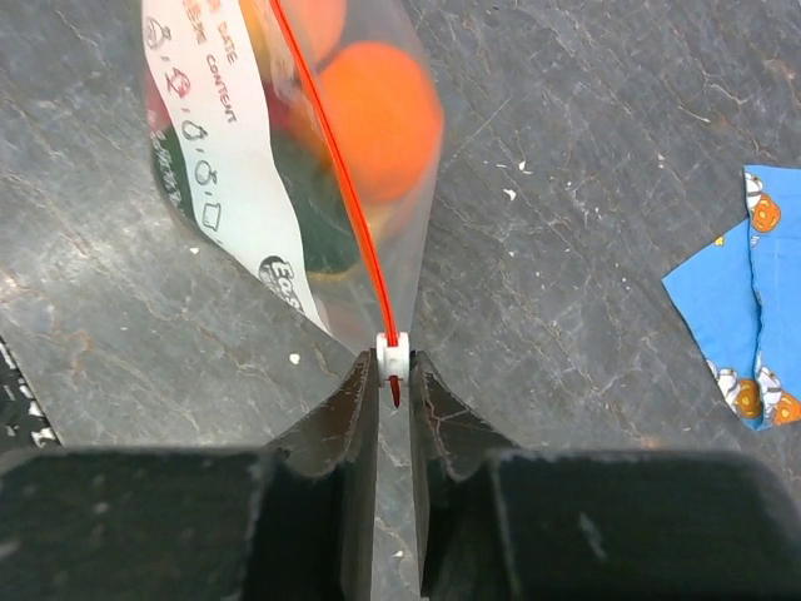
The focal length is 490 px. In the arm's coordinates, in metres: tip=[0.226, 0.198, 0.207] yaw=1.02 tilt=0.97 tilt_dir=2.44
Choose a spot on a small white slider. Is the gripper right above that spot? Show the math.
Small white slider: pixel (394, 357)
Going straight down, the gripper lands at: (394, 357)
Gap right in the picture ≈ -0.004 m
Gap up in the picture ≈ 0.000 m
Picture right, in the arm's axes = (cos(yaw), sin(yaw)) = (cos(1.02), sin(1.02)) = (0.523, 0.852)
Picture up, in the arm's axes = (-sin(yaw), cos(yaw)) = (-0.852, 0.523)
Move = gap right · picture right + gap up · picture up = -0.004 · (0.523, 0.852) + 0.000 · (-0.852, 0.523) = (-0.002, -0.003) m
New position = tip + move = (0.226, 0.198) + (-0.002, -0.003) = (0.224, 0.195) m
Distance to move = √((-0.002)² + (-0.003)²) = 0.004 m
Lined up (within 0.02 m)? 0.004 < 0.02, so yes
